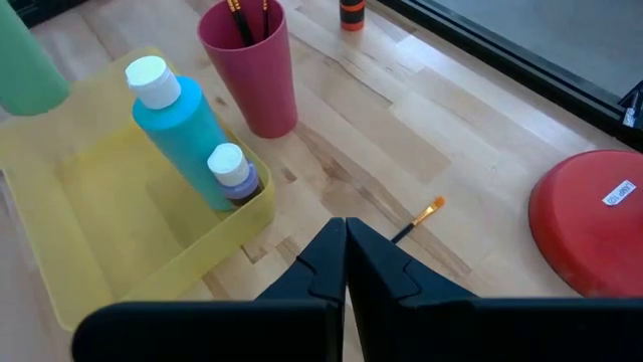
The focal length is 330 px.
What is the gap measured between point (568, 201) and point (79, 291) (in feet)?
1.36

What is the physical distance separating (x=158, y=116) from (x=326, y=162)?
7.01 inches

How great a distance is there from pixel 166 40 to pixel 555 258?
542 millimetres

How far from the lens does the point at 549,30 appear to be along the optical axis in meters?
1.61

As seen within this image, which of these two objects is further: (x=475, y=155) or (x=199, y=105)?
(x=475, y=155)

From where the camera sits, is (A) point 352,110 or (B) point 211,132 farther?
(A) point 352,110

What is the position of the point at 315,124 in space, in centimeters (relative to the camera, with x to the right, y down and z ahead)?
(-0.4, -6.2, 37.7)

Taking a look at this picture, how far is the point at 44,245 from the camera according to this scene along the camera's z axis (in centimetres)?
26.2

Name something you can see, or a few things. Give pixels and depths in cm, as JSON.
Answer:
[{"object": "smaller white-capped bottle", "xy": [233, 171], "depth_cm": 23.4}]

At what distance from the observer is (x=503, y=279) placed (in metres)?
0.28

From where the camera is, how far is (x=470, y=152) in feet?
1.11

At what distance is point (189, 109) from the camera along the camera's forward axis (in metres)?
0.22

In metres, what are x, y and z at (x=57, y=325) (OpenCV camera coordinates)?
(-0.235, 0.132, 0.291)

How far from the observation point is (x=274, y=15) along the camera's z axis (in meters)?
0.29

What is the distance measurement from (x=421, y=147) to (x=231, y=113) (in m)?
0.23

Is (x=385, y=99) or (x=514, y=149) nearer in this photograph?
(x=514, y=149)

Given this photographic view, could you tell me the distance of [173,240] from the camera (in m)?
0.32

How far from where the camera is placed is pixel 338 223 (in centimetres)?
10.1
